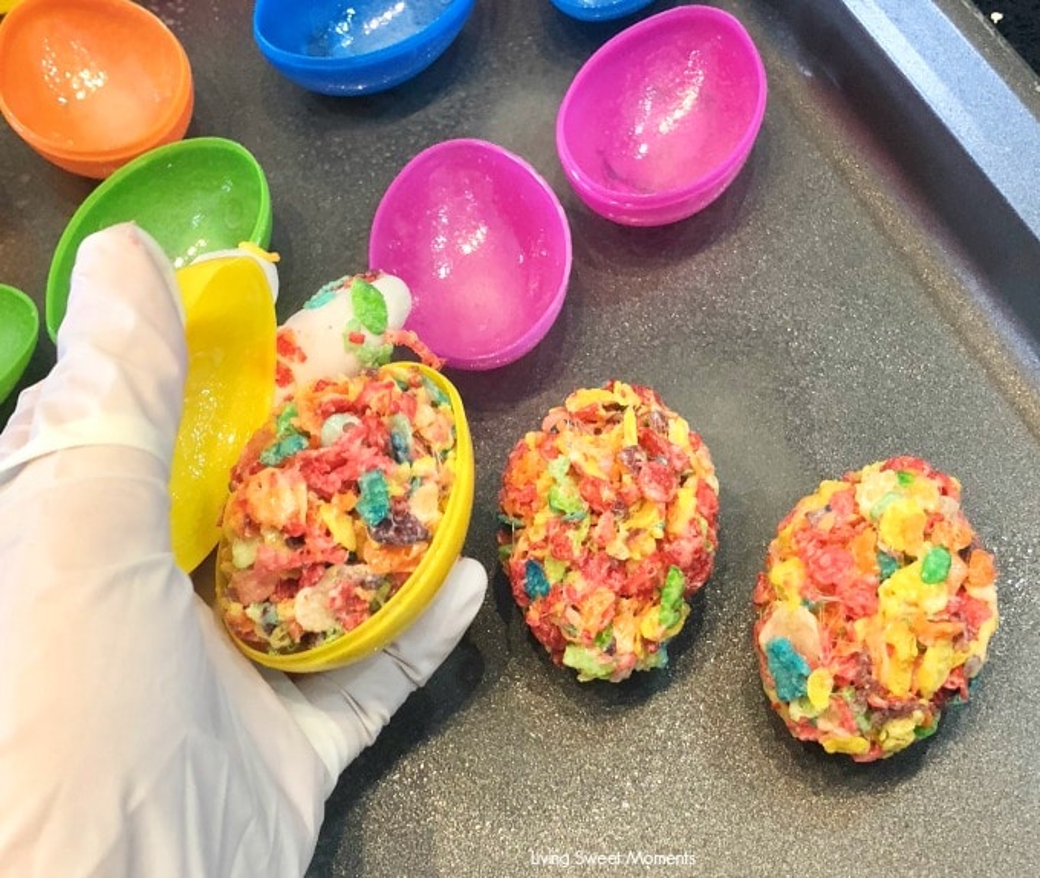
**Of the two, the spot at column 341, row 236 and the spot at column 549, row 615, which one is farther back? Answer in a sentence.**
Of the spot at column 341, row 236 and the spot at column 549, row 615, the more distant from the viewpoint is the spot at column 341, row 236.

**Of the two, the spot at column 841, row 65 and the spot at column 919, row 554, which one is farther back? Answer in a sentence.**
Of the spot at column 841, row 65 and the spot at column 919, row 554, the more distant from the viewpoint is the spot at column 841, row 65.

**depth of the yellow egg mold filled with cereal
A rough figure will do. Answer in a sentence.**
The distance from the camera to the yellow egg mold filled with cereal is 27 centimeters.

